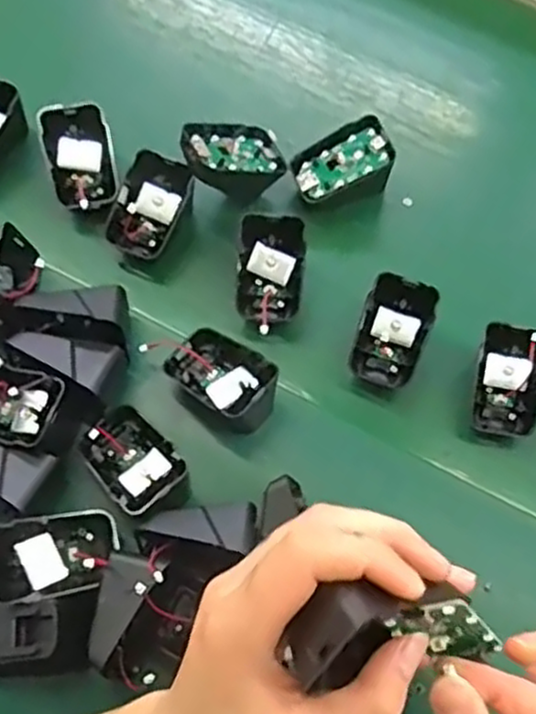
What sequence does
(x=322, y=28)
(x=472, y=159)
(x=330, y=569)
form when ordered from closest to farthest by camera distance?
(x=330, y=569), (x=472, y=159), (x=322, y=28)

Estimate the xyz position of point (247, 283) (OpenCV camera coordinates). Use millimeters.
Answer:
(-12, -47, 487)

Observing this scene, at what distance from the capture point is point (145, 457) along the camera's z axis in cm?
43.9

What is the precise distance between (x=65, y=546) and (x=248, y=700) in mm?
216

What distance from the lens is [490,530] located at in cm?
42.9

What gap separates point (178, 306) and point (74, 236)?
0.09 m

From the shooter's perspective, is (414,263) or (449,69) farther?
(449,69)

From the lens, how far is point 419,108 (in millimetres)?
579

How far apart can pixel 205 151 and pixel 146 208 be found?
0.06m

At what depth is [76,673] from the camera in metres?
0.40

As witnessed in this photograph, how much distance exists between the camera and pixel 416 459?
45.6cm

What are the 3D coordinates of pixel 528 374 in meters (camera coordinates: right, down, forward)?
(0.166, 0.011, 0.449)

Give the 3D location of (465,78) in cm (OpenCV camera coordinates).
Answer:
(15.8, -21.9, 59.3)

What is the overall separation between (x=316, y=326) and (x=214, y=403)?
10.4 cm

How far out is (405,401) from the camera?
475 mm

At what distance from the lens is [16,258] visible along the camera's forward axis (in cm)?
49.8

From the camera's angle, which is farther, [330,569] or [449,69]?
[449,69]

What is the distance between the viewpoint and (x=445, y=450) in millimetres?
459

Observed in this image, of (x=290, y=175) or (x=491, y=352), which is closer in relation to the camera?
(x=491, y=352)

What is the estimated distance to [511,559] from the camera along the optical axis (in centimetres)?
41.7

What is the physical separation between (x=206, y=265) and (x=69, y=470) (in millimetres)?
181

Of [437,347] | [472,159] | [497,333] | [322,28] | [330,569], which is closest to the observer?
[330,569]

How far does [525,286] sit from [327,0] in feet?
0.98
